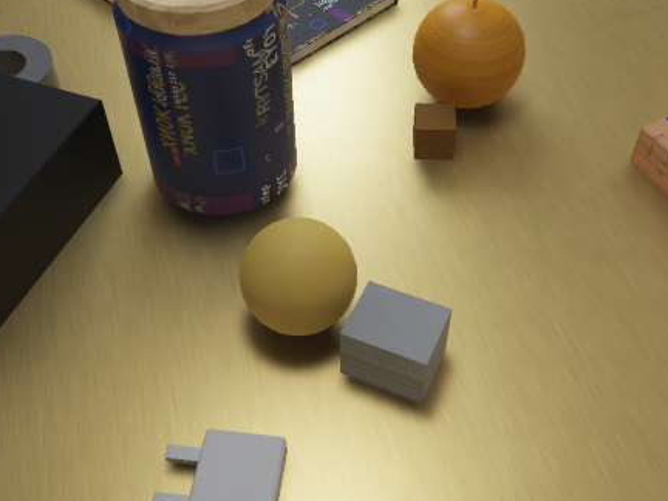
1. Let me know the depth of the jar located at <209, 64>.
The jar located at <209, 64> sits 15.1 inches from the camera.
2. Could you figure out which of pixel <283, 251> and pixel <357, 252> is farther away?
Measured from the camera, the farther of pixel <283, 251> and pixel <357, 252> is pixel <357, 252>.
3. Given pixel <656, 48> and pixel <19, 181>, return the one farther from the camera.
Between pixel <656, 48> and pixel <19, 181>, the greater distance from the camera belongs to pixel <656, 48>.
4. How far from the camera would you say pixel <463, 84> is?
Relative to the camera, pixel <463, 84> sits at a depth of 19.2 inches.
5. Depth reading at pixel <637, 331>?
In camera coordinates, pixel <637, 331> has a depth of 16.3 inches.
6. Could you tell me how far apart the jar located at <209, 64> and pixel <19, 181> really are?
The actual distance between the jar located at <209, 64> and pixel <19, 181> is close to 4.4 inches.
7. dist pixel <99, 172> to pixel <357, 252>?
Measured point to point, pixel <99, 172> and pixel <357, 252> are 5.9 inches apart.
